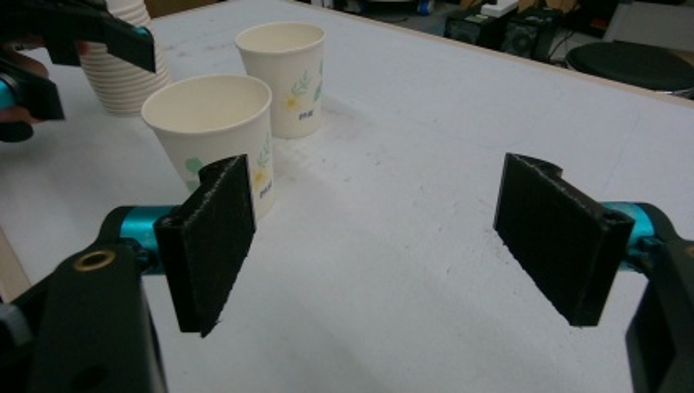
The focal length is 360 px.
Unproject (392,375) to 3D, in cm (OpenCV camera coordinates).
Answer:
(2.1, 8.4, 16.6)

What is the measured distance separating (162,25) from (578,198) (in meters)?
0.661

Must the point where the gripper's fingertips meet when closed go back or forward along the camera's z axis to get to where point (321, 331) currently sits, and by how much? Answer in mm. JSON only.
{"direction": "forward", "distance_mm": 71}

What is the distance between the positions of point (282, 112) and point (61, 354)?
265 mm

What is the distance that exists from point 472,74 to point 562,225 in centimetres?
37.6

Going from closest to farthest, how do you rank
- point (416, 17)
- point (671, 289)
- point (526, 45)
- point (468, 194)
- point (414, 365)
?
point (671, 289) → point (414, 365) → point (468, 194) → point (526, 45) → point (416, 17)

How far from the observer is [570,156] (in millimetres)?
292

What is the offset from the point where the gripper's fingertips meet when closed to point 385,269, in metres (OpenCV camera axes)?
(0.014, 0.037, 0.099)

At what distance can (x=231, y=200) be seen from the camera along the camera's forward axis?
0.311 feet

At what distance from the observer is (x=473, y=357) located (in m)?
0.172

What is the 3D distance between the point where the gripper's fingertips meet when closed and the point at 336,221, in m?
0.130

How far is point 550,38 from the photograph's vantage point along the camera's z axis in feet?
5.389

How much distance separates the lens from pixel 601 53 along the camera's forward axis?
1018 millimetres

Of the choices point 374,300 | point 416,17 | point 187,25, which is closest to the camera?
point 374,300

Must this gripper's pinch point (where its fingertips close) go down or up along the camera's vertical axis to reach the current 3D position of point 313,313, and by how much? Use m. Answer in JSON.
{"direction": "down", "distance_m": 0.057}

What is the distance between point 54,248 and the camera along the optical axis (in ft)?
0.745

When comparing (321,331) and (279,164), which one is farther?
(279,164)

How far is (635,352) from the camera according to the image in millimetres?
69

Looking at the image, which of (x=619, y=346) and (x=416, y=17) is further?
(x=416, y=17)

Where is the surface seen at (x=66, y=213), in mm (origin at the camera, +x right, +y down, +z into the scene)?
(-199, 13, 251)

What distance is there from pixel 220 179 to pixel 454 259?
165mm

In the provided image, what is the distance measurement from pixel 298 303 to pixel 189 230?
13.4cm

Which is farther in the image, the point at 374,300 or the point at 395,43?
the point at 395,43

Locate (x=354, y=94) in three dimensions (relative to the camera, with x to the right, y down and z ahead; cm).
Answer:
(0.8, -10.9, 38.0)

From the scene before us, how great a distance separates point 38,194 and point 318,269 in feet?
0.746

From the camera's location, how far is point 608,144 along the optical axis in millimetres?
304

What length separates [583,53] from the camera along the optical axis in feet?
3.346
